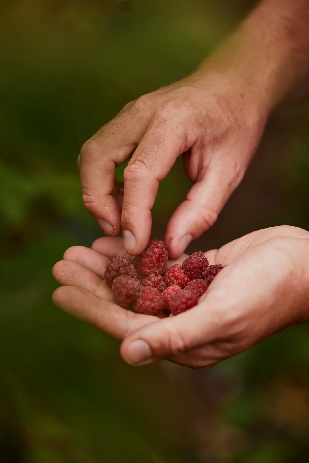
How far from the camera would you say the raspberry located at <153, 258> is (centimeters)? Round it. 29 centimeters
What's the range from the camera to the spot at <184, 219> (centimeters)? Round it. 29 centimeters
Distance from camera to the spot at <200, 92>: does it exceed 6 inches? yes
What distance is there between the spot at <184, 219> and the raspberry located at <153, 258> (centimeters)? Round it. 3 centimeters
